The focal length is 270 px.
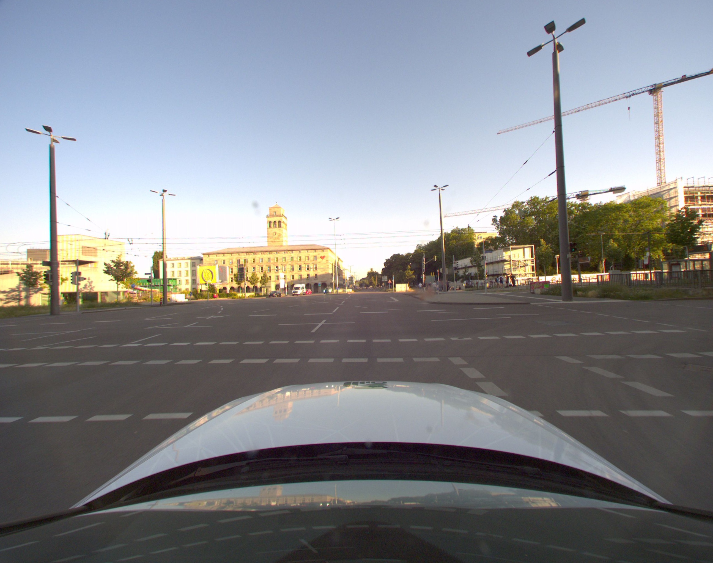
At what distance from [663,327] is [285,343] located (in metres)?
10.4

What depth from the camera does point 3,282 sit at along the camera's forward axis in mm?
50841

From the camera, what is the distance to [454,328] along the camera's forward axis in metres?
8.46

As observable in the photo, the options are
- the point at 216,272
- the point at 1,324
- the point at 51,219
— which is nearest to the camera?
the point at 1,324

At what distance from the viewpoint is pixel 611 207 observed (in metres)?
55.4

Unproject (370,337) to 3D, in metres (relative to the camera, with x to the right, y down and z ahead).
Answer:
(0.26, 1.60, 7.57)

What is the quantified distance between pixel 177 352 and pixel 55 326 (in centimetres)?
1313

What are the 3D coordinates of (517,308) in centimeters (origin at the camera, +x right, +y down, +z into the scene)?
(746, 134, 1281)

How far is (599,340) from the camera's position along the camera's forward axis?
633 centimetres

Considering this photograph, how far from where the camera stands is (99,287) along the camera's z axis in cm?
5418

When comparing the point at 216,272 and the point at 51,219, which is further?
the point at 216,272

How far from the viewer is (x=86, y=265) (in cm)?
5409

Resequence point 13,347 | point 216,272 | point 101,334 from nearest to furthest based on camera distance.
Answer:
point 13,347 → point 101,334 → point 216,272

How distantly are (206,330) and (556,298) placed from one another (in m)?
18.9

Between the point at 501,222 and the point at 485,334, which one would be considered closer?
the point at 485,334

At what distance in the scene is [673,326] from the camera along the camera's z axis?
24.5ft

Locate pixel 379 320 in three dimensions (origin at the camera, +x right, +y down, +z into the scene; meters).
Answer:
(0.70, 1.60, 10.57)

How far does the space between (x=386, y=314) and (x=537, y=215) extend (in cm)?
7261

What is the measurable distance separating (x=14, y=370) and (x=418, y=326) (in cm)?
959

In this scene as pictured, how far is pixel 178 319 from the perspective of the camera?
45.1ft

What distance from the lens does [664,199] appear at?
5431cm

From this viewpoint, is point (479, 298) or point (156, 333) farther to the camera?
point (479, 298)

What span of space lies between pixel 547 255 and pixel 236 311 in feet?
131
